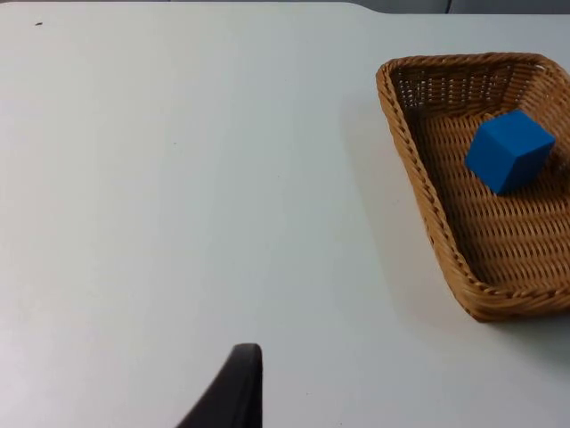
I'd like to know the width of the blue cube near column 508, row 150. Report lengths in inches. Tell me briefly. roughly 2.9 inches
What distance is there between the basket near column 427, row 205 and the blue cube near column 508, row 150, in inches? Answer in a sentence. I get 4.1 inches.
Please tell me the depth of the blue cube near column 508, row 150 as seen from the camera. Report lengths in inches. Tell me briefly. 19.2 inches or so.
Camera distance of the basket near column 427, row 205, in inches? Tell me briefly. Estimated at 17.6 inches.
